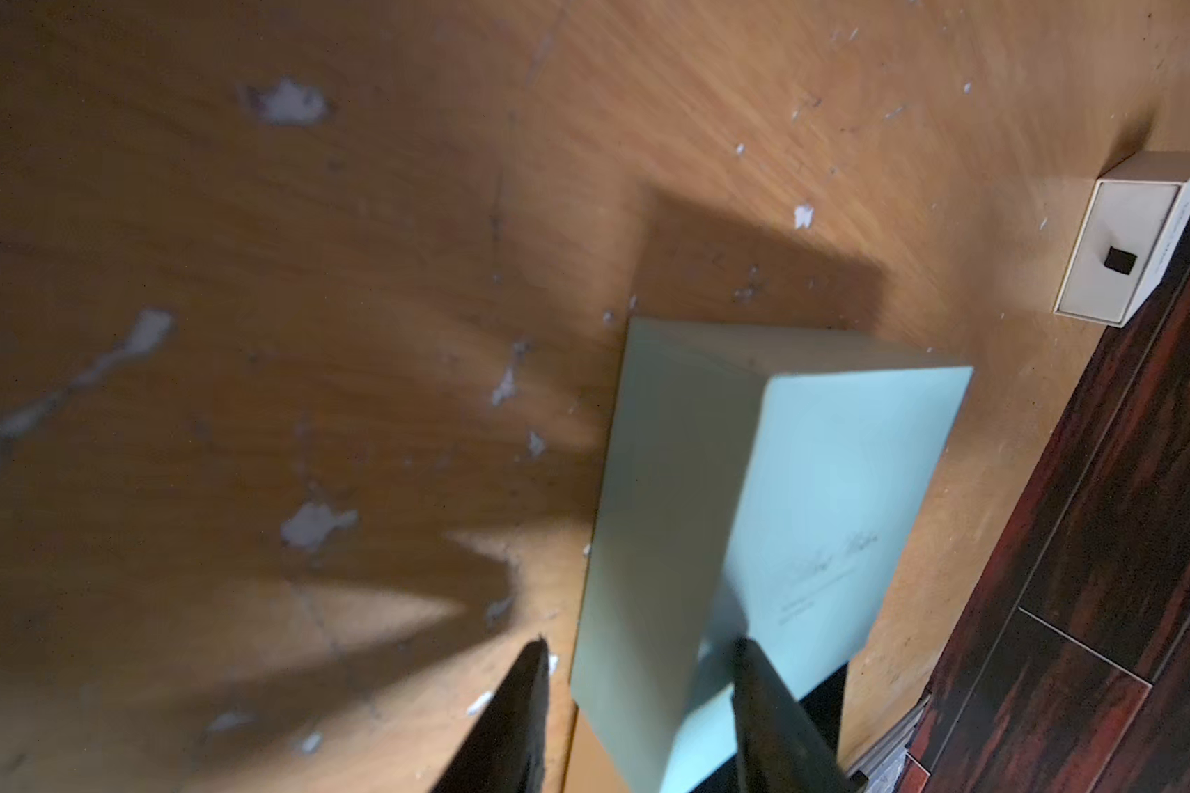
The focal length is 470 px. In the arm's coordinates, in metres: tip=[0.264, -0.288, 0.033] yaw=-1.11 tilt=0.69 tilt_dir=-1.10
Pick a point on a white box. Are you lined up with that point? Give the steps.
White box: at (1145, 195)
Going straight down, the gripper lands at: (624, 658)
Gap right in the picture ~ 0.368 m
Gap up in the picture ~ 0.064 m
Picture right, in the arm's axes = (cos(yaw), sin(yaw)) = (cos(-1.11), sin(-1.11)) = (0.445, -0.896)
Picture up, in the arm's axes = (-sin(yaw), cos(yaw)) = (0.896, 0.445)
Move = gap right * picture right + gap up * picture up = 0.368 * (0.445, -0.896) + 0.064 * (0.896, 0.445) = (0.221, -0.301) m
Target = tip + move = (0.264, -0.288) + (0.221, -0.301) = (0.485, -0.589) m
Length of the move = sqrt(0.221**2 + (-0.301)**2) = 0.373 m
Lined up (within 0.02 m)? 0.373 >= 0.02, so no
